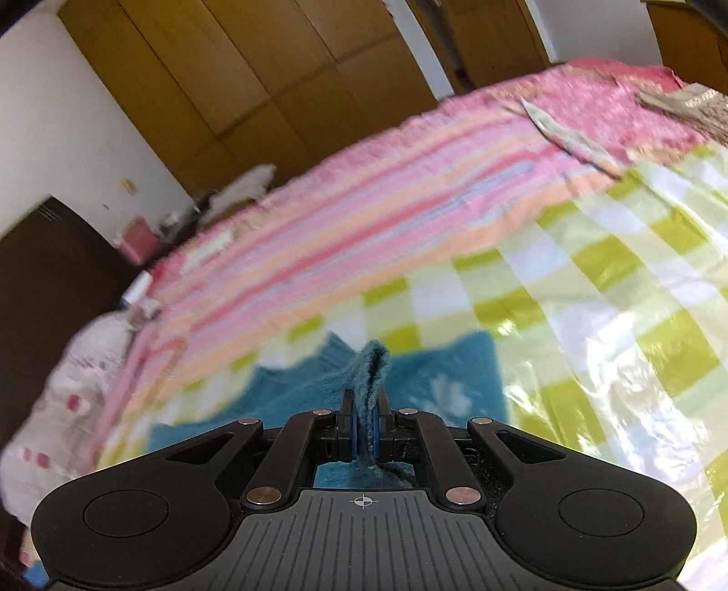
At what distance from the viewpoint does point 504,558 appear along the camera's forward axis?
0.04 meters

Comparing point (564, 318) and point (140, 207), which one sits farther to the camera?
point (140, 207)

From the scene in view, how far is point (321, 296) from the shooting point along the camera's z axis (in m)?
0.46

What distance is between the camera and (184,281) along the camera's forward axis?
34.94 inches

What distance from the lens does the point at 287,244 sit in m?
0.66

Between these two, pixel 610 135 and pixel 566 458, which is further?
pixel 610 135

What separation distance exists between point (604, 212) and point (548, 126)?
0.943 feet

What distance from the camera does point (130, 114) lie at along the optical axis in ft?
4.93

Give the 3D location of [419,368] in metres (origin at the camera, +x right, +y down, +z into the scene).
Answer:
(0.042, 0.040, 0.253)

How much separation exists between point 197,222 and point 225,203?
179mm

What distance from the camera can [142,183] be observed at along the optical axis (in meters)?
1.57

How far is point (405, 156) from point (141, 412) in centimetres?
75.8

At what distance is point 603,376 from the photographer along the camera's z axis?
0.20 m

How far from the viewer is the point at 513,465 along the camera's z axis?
64 mm

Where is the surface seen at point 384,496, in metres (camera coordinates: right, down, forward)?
(0.004, 0.034, 0.057)

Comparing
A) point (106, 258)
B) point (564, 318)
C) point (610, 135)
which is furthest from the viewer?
point (106, 258)

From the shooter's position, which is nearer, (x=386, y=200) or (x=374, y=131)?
(x=386, y=200)

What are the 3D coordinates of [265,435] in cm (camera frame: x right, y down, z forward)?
(-2.7, 3.3, 8.5)

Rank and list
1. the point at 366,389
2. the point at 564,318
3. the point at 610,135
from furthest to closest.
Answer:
the point at 610,135 → the point at 564,318 → the point at 366,389

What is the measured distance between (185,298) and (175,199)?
145.6 cm

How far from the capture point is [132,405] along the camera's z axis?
0.57 m

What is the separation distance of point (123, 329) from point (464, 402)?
83.2cm

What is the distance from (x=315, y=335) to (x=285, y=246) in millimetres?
317
